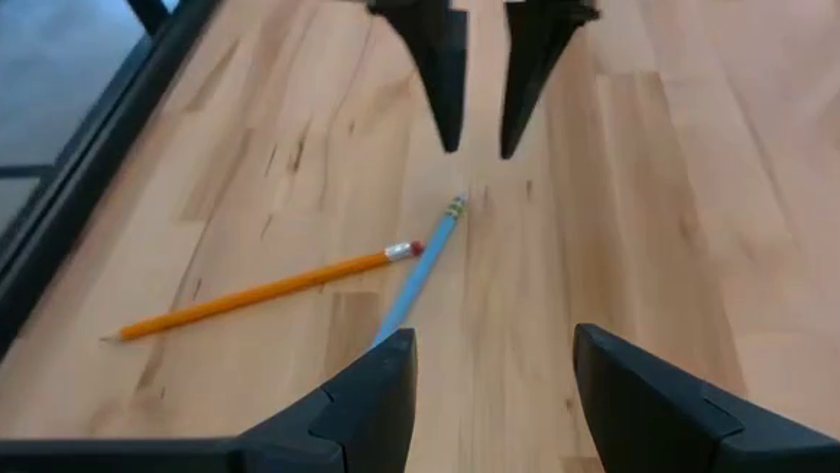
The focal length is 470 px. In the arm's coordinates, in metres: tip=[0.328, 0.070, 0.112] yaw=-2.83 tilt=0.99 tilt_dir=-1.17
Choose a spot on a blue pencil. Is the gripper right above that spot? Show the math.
Blue pencil: at (418, 277)
Spot straight below the gripper: (512, 469)
Gap right in the picture ≈ -0.044 m
Gap up in the picture ≈ 0.101 m
Picture right, in the arm's axes = (cos(yaw), sin(yaw)) = (cos(-2.83), sin(-2.83)) = (-0.952, -0.307)
Picture up, in the arm's axes = (-sin(yaw), cos(yaw)) = (0.307, -0.952)
Move = gap right · picture right + gap up · picture up = -0.044 · (-0.952, -0.307) + 0.101 · (0.307, -0.952) = (0.073, -0.083) m
Target = tip + move = (0.328, 0.070) + (0.073, -0.083) = (0.401, -0.013) m
Distance to move = √(0.073² + (-0.083)²) = 0.111 m
Lined up (within 0.02 m)? 0.111 ≥ 0.02, so no
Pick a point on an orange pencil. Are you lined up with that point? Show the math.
Orange pencil: at (405, 250)
Spot straight below the gripper: (512, 469)
Gap right in the picture ≈ -0.051 m
Gap up in the picture ≈ 0.118 m
Picture right, in the arm's axes = (cos(yaw), sin(yaw)) = (cos(-2.83), sin(-2.83)) = (-0.952, -0.307)
Picture up, in the arm's axes = (-sin(yaw), cos(yaw)) = (0.307, -0.952)
Move = gap right · picture right + gap up · picture up = -0.051 · (-0.952, -0.307) + 0.118 · (0.307, -0.952) = (0.085, -0.097) m
Target = tip + move = (0.328, 0.070) + (0.085, -0.097) = (0.413, -0.027) m
Distance to move = √(0.085² + (-0.097)²) = 0.129 m
Lined up (within 0.02 m)? 0.129 ≥ 0.02, so no
